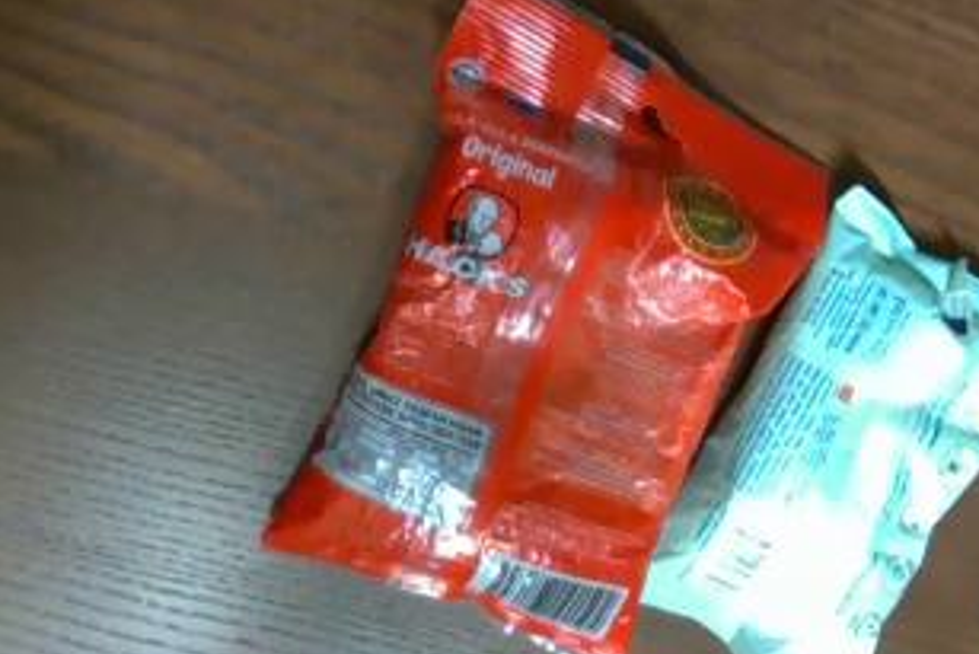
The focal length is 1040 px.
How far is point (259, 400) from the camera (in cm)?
29.8
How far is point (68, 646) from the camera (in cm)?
31.0
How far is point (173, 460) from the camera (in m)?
0.300
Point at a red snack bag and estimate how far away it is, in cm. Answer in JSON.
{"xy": [620, 221], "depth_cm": 26.0}
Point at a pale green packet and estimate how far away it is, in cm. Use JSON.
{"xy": [894, 390], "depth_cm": 28.4}
